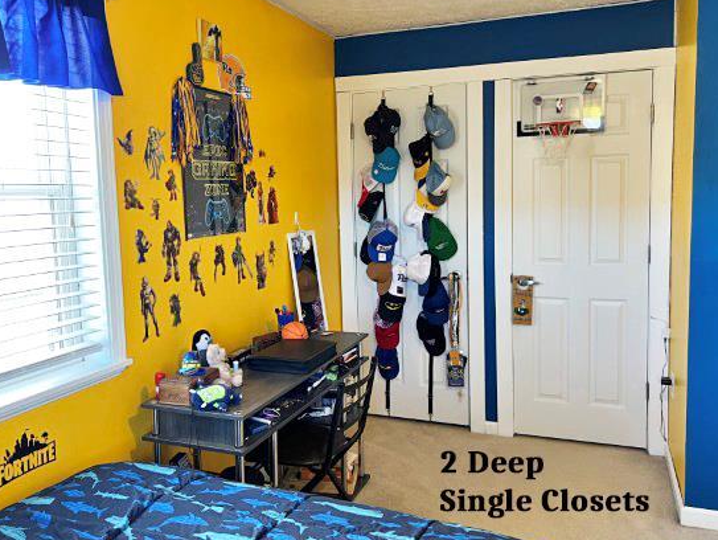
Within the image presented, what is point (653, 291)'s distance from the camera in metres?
3.71

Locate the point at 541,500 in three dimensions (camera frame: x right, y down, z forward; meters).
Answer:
(0.89, 1.13, 3.23)

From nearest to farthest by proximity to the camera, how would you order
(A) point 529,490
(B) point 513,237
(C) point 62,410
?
(C) point 62,410
(A) point 529,490
(B) point 513,237

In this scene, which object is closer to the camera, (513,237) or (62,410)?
(62,410)

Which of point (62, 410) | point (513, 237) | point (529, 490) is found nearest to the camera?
point (62, 410)

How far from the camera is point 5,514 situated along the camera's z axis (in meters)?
1.81

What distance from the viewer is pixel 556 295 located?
12.9 ft

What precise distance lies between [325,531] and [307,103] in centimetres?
270

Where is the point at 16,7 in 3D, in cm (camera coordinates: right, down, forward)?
(-98, -75, 181)

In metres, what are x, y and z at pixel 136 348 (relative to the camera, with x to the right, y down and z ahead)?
(-0.84, 0.30, 2.43)

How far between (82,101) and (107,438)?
1180 millimetres

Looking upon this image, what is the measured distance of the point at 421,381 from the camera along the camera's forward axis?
14.0 feet

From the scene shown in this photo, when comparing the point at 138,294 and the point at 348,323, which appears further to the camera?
the point at 348,323

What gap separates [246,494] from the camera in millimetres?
1983

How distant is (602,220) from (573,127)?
56cm

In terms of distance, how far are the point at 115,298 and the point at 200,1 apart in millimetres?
1354

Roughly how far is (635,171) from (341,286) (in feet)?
6.32

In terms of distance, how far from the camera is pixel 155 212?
2512mm

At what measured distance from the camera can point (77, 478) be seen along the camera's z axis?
2.03 m

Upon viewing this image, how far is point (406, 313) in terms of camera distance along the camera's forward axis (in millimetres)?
4239

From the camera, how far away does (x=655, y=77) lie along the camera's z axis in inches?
141

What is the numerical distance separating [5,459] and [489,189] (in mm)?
2950

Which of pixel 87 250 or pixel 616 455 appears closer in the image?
pixel 87 250
